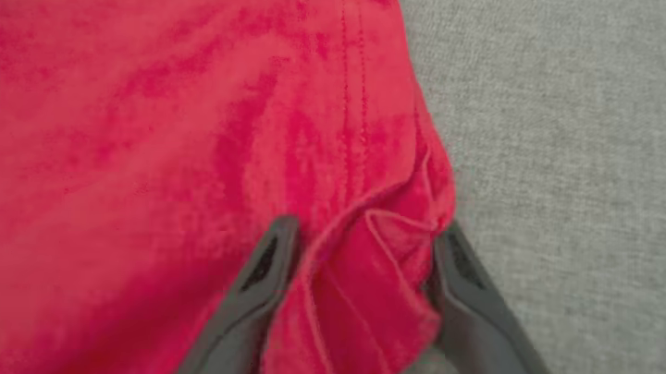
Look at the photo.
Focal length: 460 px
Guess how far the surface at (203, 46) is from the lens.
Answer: 14.9 cm, roughly.
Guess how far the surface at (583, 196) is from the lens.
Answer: 9.7 cm, roughly.
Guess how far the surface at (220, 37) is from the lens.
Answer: 15.0 cm, roughly.
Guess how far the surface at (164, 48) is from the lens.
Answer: 15.1 cm, roughly.
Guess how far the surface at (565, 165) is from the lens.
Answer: 10.2 cm, roughly.
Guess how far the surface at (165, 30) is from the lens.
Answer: 15.5 cm, roughly.
